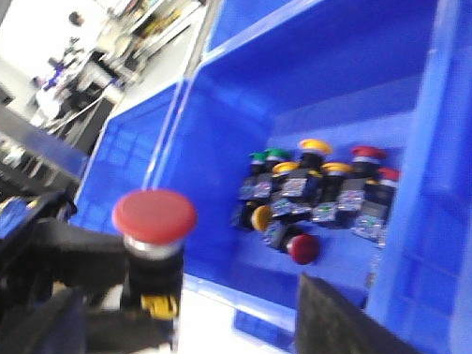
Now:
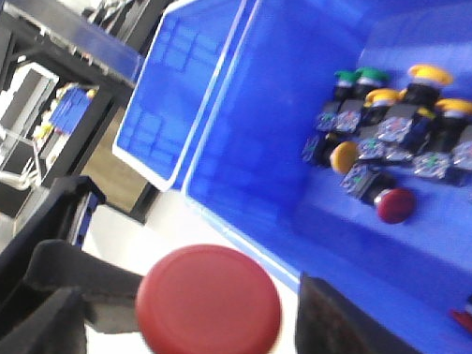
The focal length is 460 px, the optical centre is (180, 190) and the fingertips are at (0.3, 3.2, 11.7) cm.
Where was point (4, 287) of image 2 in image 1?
[11, 252]
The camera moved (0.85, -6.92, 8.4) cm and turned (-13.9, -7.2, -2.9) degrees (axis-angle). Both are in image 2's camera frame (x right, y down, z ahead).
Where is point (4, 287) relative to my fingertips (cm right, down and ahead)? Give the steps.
In image 1: (11, 252)
Lens distortion: small
Without the rotation = (11, 252) rotated by (13.9, 7.2, 2.9) degrees = (74, 133)
Parallax in y = 133 - 287 = -154 px
Pixels from centre = 133 - 190 = -57 px
Depth = (focal length * move down - pixels from centre * move ahead) / parallax = (460 * (-6.92) - (-57) * 8.4) / (-154) = (-3183.2 - (-478.8)) / (-154) = -2704.4 / (-154) = 17.6 cm
Right of the camera = (x - centre x) * depth / focal length = (4 - 180) * 17.6 / 460 = -6.7 cm
Down from the camera = (y - centre y) * depth / focal length = (287 - 190) * 17.6 / 460 = 3.7 cm
Offset = (right, down, depth) - fingertips = (-6.7, 3.7, 17.6) - (0.3, 3.2, 11.7) = (-7.0, 0.5, 5.9) cm
Between the fingers? no
